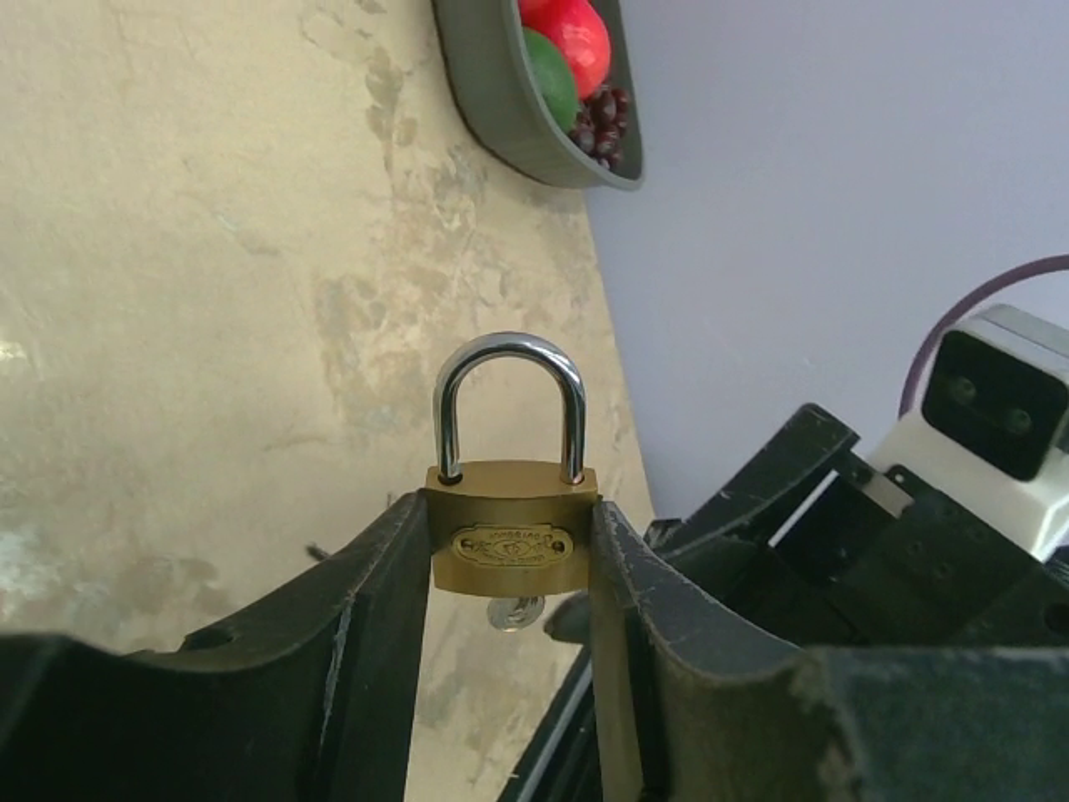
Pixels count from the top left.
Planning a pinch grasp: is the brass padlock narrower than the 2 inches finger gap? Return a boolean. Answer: true
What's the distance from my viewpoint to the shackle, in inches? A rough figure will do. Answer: roughly 5 inches
